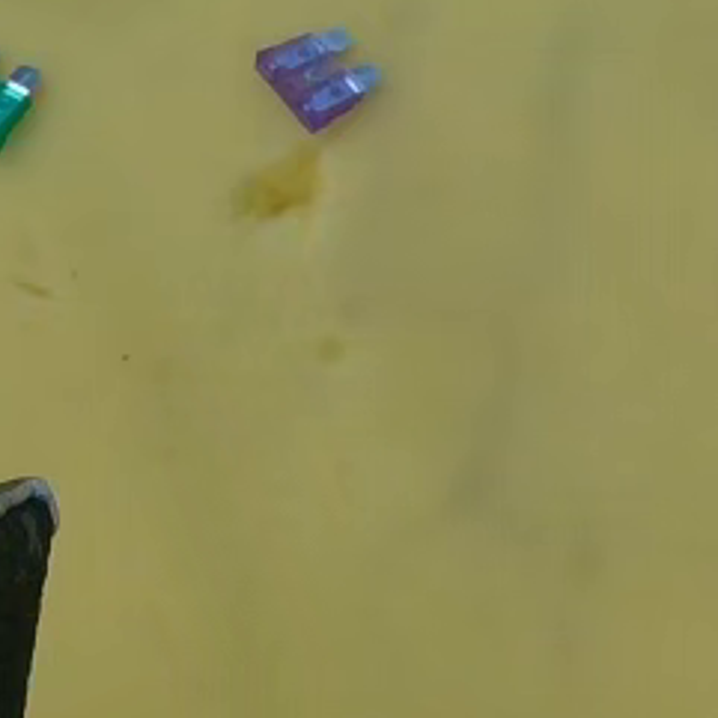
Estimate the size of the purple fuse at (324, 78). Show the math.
Actual size ≈ 1.7 cm
Opposite edges: (293, 40), (350, 109)
Size in the image = √((350 − 293)² + (109 − 40)²) = 89 px
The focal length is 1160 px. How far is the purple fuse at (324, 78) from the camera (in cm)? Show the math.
Depth = focal length × actual size ÷ size in the image = 1160 × 1.7 ÷ 89 = 22.2 cm
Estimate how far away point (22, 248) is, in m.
0.20
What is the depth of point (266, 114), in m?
0.22
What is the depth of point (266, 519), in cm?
18.9
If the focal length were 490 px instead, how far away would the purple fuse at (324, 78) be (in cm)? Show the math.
Depth = focal length × actual size ÷ size in the image = 490 × 1.7 ÷ 89 = 9.4 cm
